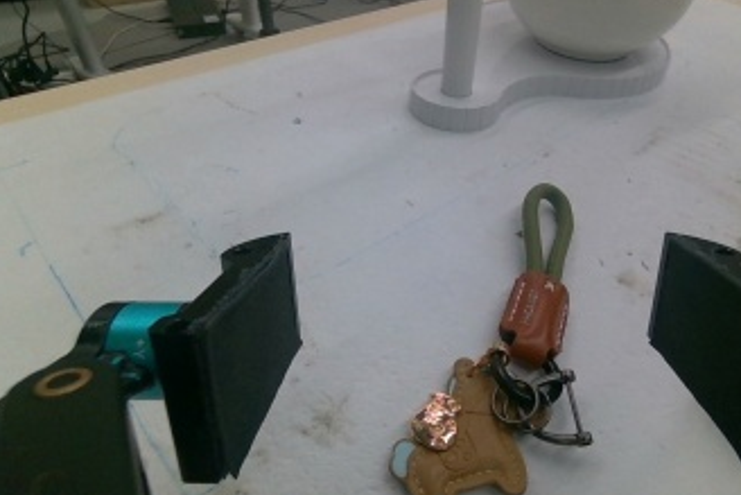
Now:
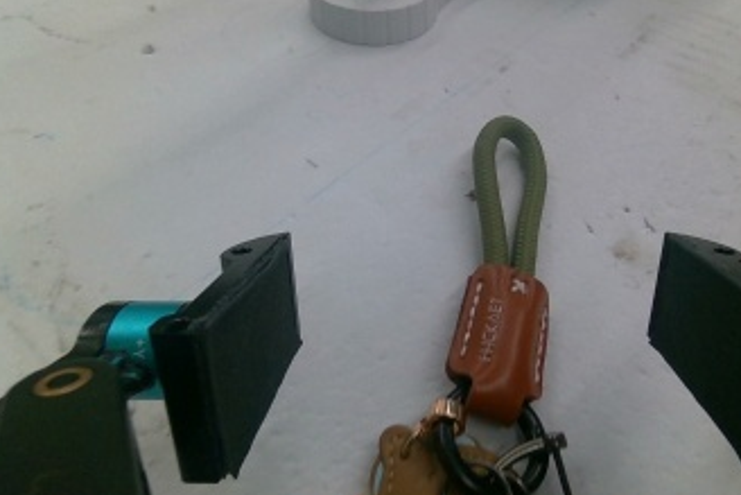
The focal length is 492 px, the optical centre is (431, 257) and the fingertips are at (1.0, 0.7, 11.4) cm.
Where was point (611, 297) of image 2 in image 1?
[614, 307]
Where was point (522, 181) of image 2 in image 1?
[555, 229]
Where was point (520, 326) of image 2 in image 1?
[549, 310]
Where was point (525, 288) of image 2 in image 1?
[553, 287]
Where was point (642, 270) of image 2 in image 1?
[638, 292]
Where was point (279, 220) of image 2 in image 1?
[386, 236]
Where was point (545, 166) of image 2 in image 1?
[572, 219]
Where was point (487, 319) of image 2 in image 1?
[527, 302]
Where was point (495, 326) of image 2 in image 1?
[533, 306]
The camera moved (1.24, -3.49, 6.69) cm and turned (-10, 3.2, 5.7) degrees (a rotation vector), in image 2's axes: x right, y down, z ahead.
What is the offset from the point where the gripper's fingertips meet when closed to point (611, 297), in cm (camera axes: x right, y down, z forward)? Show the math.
Same point in image 1: (614, 307)
Lens distortion: small
Corrected for the turn = (614, 307) rotated by (10, -3.2, -5.7) degrees = (583, 204)
Parallax in y = 204 - 297 = -93 px
Pixels from centre = 204 - 257 = -53 px
Depth = (focal length × move down - pixels from centre × move ahead) / parallax = (492 × (-3.49) - (-53) × 6.69) / (-93) = (-1717.08 - (-354.57)) / (-93) = -1362.51 / (-93) = 14.7 cm
Right of the camera = (x - centre x) × depth / focal length = (611 - 431) × 14.7 / 492 = 5.4 cm
Down from the camera = (y - centre y) × depth / focal length = (297 - 257) × 14.7 / 492 = 1.2 cm
From the fingertips = (right, down, depth) - fingertips = (5.4, 1.2, 14.7) - (1.0, 0.7, 11.4) = (4.4, 0.5, 3.3) cm
Would closing now pinch that exact spot? no
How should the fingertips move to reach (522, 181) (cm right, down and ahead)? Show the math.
Same point in image 1: (555, 229)
Lens distortion: small
Corrected for the turn = (555, 229) rotated by (10, -3.2, -5.7) degrees = (521, 131)
Parallax in y = 131 - 181 = -50 px
Pixels from centre = 131 - 257 = -126 px
Depth = (focal length × move down - pixels from centre × move ahead) / parallax = (492 × (-3.49) - (-126) × 6.69) / (-50) = (-1717.08 - (-842.94)) / (-50) = -874.14 / (-50) = 17.5 cm
Right of the camera = (x - centre x) × depth / focal length = (522 - 431) × 17.5 / 492 = 3.2 cm
Down from the camera = (y - centre y) × depth / focal length = (181 - 257) × 17.5 / 492 = -2.7 cm
From the fingertips = (right, down, depth) - fingertips = (3.2, -2.7, 17.5) - (1.0, 0.7, 11.4) = (2.2, -3.4, 6.1) cm
Would closing now pinch that exact spot? no
